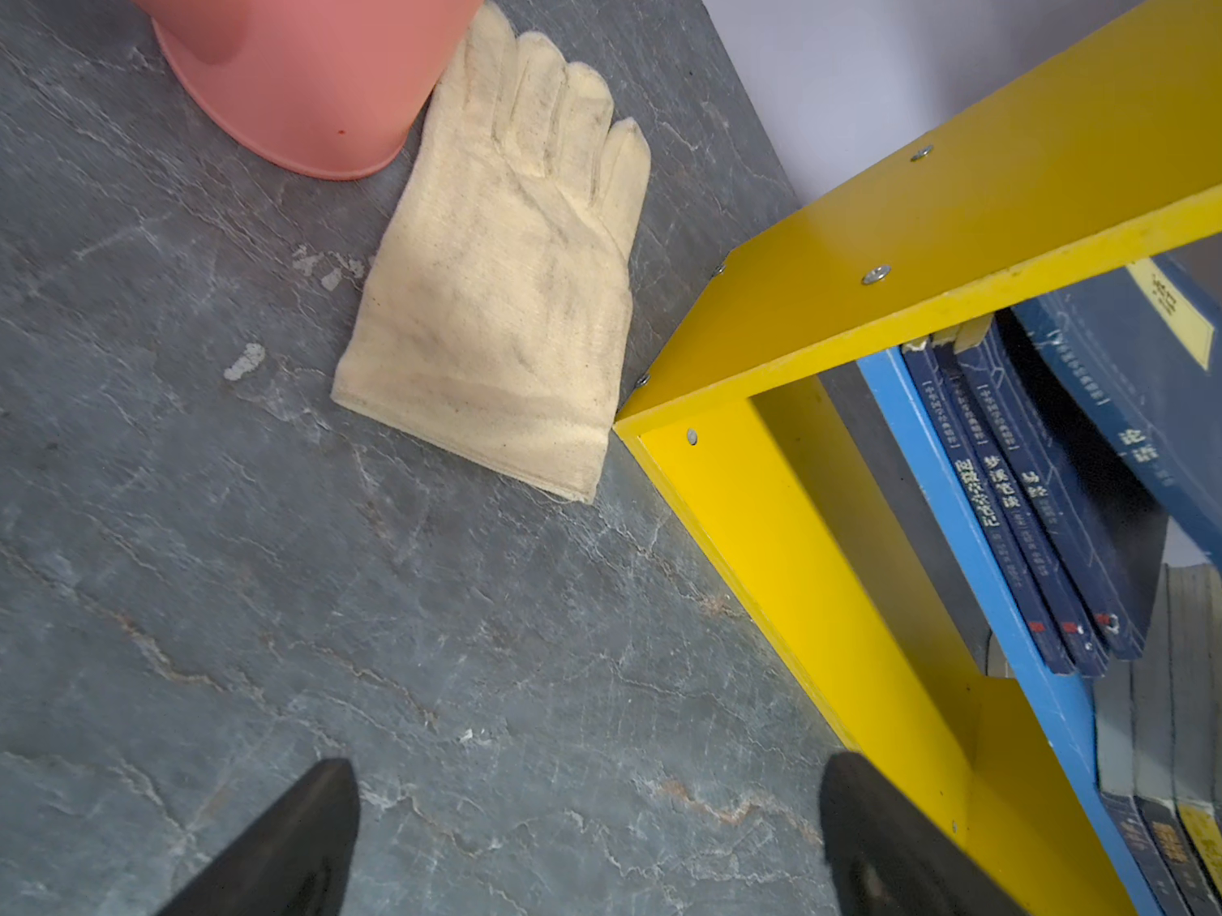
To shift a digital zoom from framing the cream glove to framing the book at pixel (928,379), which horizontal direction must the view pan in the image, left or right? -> Right.
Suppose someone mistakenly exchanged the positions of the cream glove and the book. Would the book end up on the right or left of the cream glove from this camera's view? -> Left.
